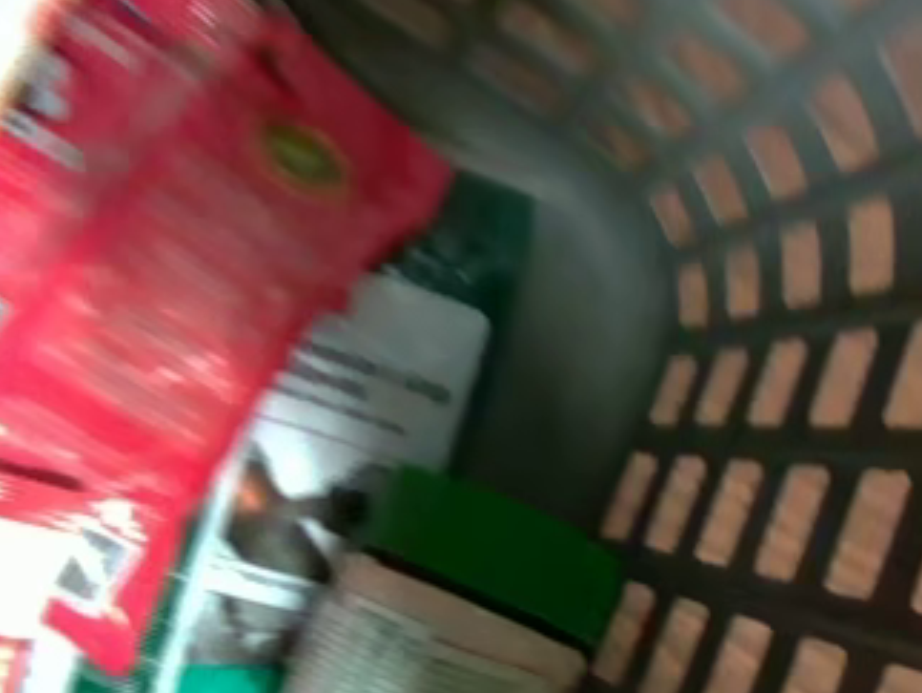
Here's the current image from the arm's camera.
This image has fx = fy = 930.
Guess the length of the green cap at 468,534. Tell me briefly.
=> Looks like 0.065 m.
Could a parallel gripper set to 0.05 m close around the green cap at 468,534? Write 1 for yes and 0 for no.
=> 1
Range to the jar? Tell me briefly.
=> Around 0.209 m.
